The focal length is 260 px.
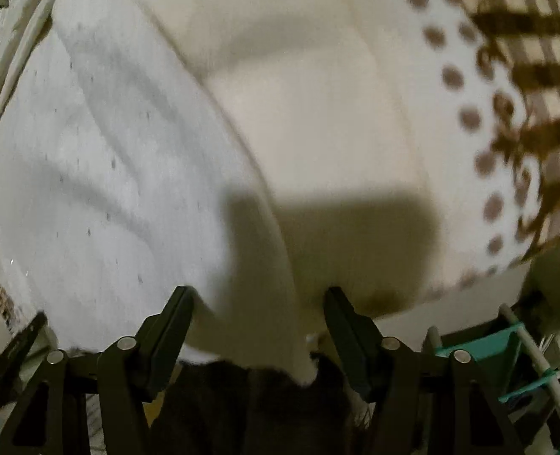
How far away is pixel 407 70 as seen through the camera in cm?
9.0

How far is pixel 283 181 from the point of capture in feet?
0.386

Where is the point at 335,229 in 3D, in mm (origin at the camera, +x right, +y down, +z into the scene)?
(26, 1, 119)

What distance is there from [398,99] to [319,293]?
100 mm

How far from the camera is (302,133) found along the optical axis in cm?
11.0

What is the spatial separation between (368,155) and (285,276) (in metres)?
0.068

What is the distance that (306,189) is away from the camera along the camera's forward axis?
117 millimetres

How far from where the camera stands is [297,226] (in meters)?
0.122

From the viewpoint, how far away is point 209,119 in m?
0.111

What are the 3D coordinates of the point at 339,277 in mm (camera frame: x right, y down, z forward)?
(29, 25, 125)

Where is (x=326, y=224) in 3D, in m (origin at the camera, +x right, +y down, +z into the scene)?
(0.022, -0.001, 0.119)

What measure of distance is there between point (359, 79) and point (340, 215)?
6.2 cm

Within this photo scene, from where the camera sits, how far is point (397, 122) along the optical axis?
100 mm

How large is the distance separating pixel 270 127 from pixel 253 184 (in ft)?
0.090

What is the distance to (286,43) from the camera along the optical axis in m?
0.098

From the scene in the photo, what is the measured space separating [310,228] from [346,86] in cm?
6.7

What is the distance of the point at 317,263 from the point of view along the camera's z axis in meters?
0.125

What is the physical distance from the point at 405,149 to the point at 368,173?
21mm
